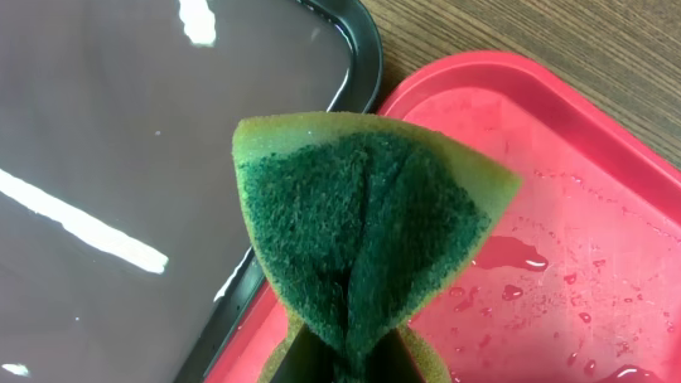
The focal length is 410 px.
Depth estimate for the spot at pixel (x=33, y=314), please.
19.9 cm.

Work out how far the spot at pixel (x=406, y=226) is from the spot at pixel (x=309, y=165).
2.2 cm.

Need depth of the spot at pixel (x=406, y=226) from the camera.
7.7 cm.

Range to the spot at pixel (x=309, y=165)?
7.9 cm.

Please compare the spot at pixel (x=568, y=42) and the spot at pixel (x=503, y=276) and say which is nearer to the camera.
The spot at pixel (x=568, y=42).

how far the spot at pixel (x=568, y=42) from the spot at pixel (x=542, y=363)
16.3 cm.

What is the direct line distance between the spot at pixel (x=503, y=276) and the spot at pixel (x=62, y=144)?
20.9 cm.

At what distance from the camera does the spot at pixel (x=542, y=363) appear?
21.6 cm.

